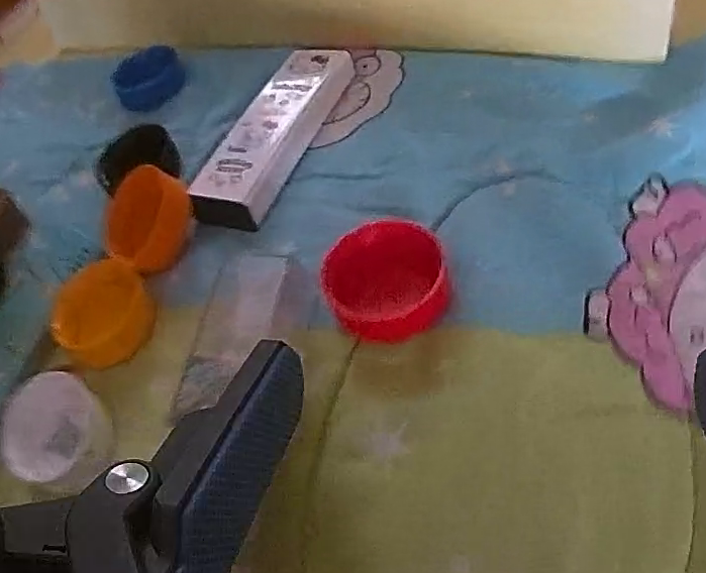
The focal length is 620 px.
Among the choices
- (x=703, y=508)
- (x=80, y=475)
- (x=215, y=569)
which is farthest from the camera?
(x=80, y=475)

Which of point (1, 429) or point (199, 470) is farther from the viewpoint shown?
point (1, 429)

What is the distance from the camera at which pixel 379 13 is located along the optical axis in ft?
0.702

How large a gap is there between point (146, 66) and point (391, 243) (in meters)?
0.154

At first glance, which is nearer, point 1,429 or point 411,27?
point 1,429

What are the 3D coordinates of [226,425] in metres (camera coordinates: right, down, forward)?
(-0.020, 0.022, 0.095)

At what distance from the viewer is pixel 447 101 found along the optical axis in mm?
197

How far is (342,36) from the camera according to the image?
9.00 inches

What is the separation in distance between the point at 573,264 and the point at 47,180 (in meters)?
0.196

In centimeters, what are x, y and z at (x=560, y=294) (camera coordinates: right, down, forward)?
(5.0, 0.2, 14.6)

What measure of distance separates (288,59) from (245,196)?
0.231 ft

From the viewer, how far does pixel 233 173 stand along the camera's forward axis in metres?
0.184

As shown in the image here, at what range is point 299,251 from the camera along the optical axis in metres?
0.173

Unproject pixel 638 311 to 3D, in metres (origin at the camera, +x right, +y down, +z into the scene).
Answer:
(0.067, 0.007, 0.138)

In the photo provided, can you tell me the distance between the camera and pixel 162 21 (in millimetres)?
252

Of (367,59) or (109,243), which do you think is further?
(367,59)

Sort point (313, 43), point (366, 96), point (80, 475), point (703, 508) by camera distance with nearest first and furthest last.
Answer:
point (703, 508), point (80, 475), point (366, 96), point (313, 43)

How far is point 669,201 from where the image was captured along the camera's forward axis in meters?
0.153

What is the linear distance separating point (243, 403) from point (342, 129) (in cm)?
12.3

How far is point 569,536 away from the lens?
0.371ft

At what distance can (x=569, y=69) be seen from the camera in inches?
7.69

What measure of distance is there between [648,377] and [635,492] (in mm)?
28

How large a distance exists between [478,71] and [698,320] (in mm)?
118
